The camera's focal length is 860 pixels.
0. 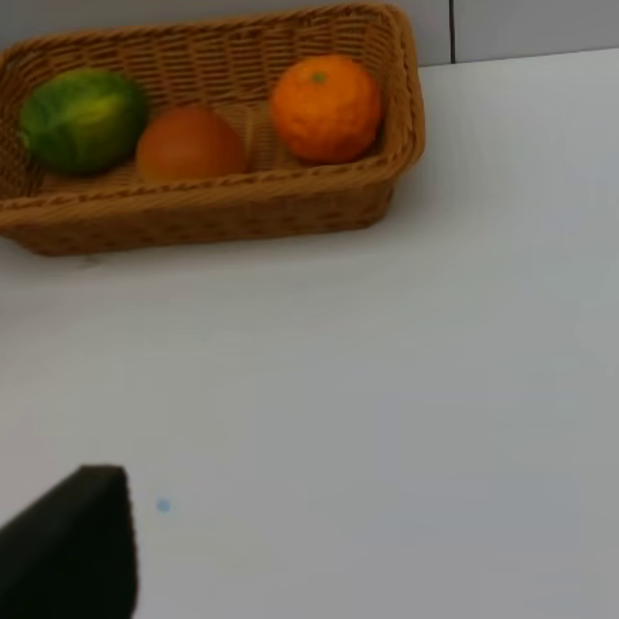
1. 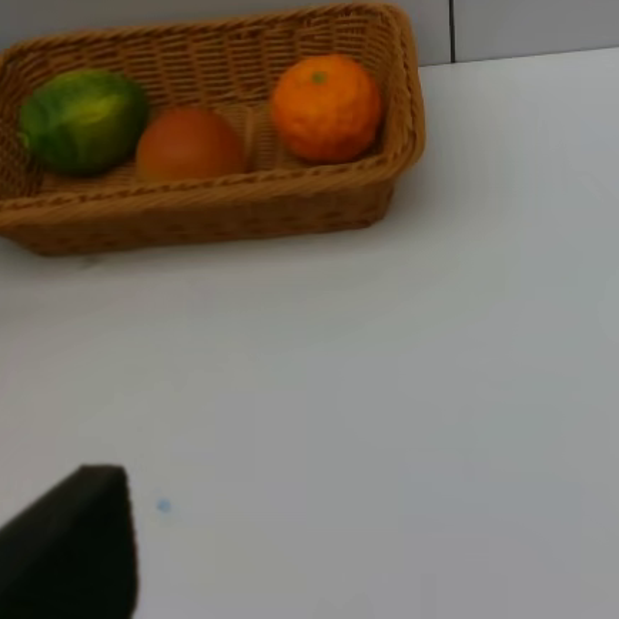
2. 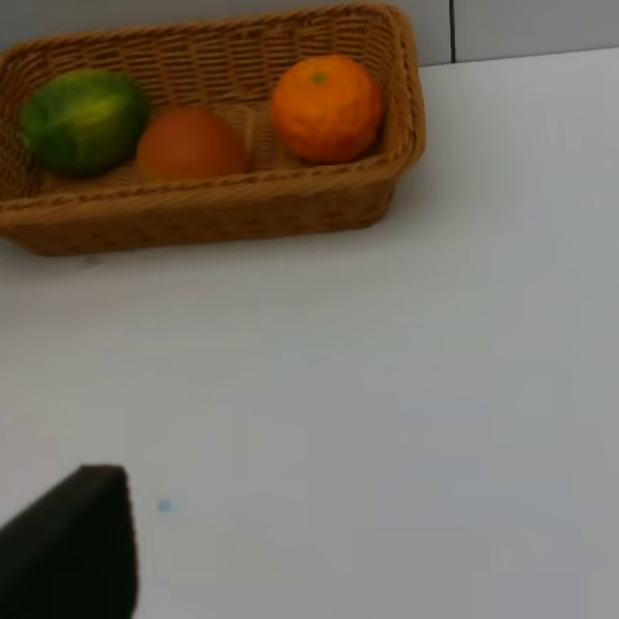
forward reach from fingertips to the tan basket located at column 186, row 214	0.41 m
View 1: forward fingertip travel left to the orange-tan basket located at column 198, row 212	0.41 m
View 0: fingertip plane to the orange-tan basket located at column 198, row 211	0.41 m
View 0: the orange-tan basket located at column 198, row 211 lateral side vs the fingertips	Left
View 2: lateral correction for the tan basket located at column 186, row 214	Left 0.13 m
